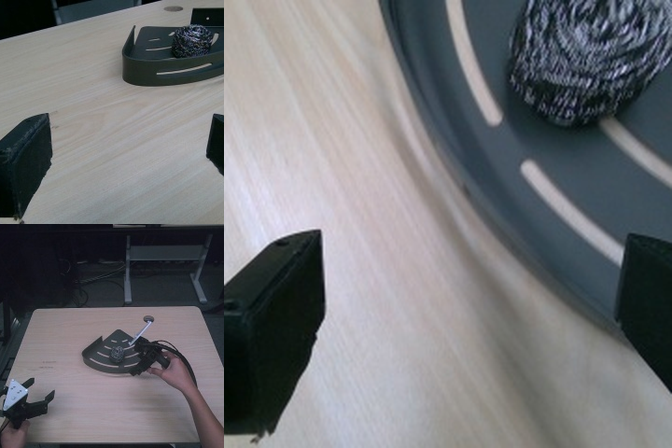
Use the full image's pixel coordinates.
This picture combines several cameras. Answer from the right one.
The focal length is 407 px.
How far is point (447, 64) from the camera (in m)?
0.189
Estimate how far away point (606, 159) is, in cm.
17.6
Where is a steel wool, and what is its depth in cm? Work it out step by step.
Position in the image: (594, 57)
Endpoints: (510, 63), (667, 63)
Apparent size = 667 - 510 = 157 px
Actual size ≈ 5.7 cm
Depth = focal length · actual size / apparent size = 407 · 5.7 / 157 = 14.8 cm
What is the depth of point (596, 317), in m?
0.166
